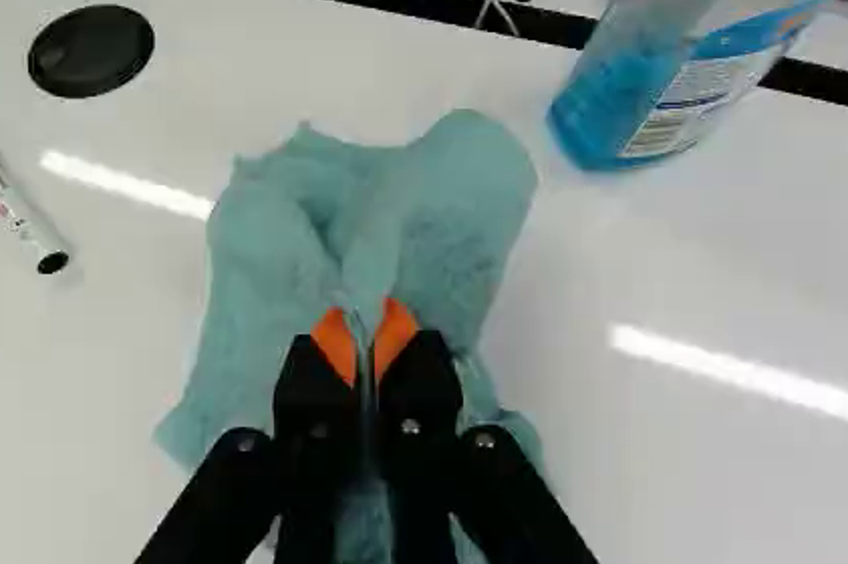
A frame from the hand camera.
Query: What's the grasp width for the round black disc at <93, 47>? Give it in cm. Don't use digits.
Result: nine centimetres
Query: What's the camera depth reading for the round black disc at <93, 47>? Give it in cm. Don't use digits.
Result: thirty-four centimetres
